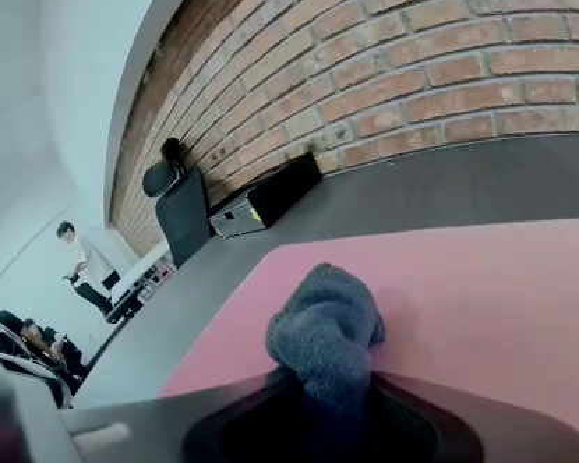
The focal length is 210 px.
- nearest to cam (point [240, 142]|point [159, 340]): Point [159, 340]
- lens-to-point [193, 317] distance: 29 cm
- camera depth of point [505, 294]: 8 cm
